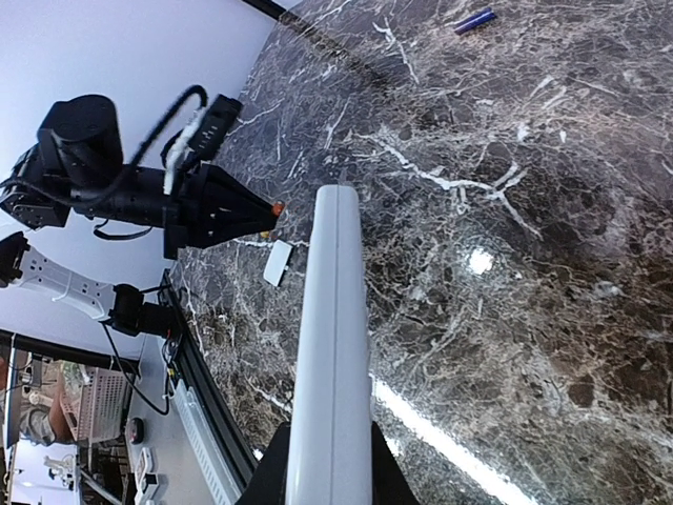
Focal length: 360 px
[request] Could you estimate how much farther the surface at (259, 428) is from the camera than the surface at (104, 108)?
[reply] About 0.122 metres.
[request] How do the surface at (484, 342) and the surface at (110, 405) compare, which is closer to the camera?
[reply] The surface at (484, 342).
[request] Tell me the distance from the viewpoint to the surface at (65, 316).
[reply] About 0.732 metres.
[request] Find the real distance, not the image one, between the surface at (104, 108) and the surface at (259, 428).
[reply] About 0.348 metres.
